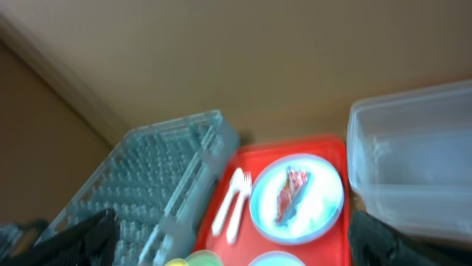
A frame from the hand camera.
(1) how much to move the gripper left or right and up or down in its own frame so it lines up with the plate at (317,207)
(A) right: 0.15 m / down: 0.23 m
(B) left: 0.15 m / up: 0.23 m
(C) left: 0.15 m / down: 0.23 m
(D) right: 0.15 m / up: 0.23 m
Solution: (A) right: 0.15 m / down: 0.23 m
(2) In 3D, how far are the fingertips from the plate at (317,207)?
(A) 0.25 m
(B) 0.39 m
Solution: (B) 0.39 m
